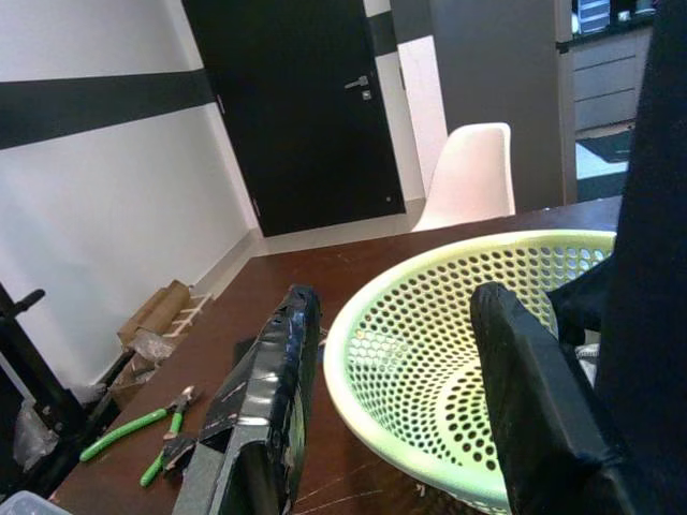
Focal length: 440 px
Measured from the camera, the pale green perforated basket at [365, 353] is 37 centimetres away.
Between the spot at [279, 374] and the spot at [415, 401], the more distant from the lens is the spot at [415, 401].
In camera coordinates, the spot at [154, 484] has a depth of 37 centimetres.
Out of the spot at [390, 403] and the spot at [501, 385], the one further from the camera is the spot at [390, 403].
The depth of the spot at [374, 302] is 40 centimetres.
